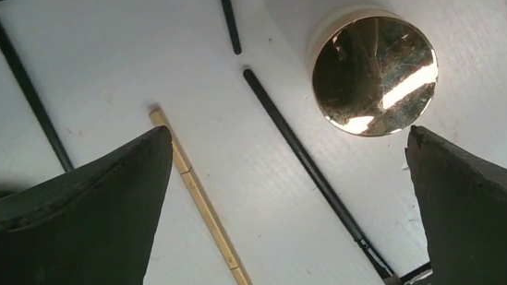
Pick the item nearer the photo's right edge: the gold lid or the spoolie brush at (10,50)?
[1] the spoolie brush
[2] the gold lid
2
From the camera's view, to catch the thin black brush at (315,178) before it topples sideways into the spoolie brush at (10,50), put the support on its left or right side?
[1] right
[2] left
2
Suppose two grippers wait at opposite side edges of the image. Which one, right or left, has the longer reach to the gold lid?
[1] right
[2] left
2
